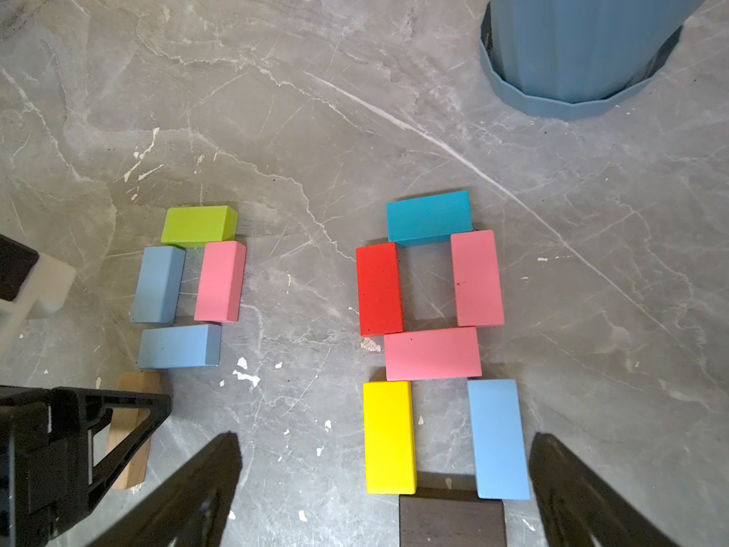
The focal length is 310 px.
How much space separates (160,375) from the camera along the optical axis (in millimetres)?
254

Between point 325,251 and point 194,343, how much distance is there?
117 millimetres

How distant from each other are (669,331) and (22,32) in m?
0.742

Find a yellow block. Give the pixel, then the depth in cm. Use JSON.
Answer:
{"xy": [390, 454], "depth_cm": 18.7}

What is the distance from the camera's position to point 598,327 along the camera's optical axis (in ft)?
0.620

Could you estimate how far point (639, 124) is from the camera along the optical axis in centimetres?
21.2

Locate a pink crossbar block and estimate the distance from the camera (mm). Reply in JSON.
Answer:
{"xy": [440, 362], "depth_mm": 193}

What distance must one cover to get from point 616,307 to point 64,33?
2.106ft

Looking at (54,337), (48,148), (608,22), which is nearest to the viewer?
(608,22)

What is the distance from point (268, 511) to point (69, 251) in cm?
29.5

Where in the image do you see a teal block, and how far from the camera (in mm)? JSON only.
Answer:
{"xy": [428, 218], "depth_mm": 217}

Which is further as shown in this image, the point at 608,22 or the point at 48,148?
the point at 48,148

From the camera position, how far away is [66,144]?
0.347 meters

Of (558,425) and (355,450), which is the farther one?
(355,450)

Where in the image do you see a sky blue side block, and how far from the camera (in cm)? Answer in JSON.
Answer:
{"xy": [498, 437], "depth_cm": 17.5}

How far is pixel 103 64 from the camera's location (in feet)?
1.204

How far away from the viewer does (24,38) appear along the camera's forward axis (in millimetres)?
415

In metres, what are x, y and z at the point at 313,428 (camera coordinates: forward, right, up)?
(0.217, -0.035, -0.101)

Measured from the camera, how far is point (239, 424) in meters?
0.230

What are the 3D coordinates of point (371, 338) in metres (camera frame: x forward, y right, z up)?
(0.222, 0.006, -0.043)

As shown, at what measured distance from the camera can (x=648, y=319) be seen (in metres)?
0.183

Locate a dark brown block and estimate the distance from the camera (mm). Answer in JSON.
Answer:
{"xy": [453, 521], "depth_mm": 172}

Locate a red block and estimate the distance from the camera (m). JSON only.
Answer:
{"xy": [378, 287], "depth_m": 0.213}
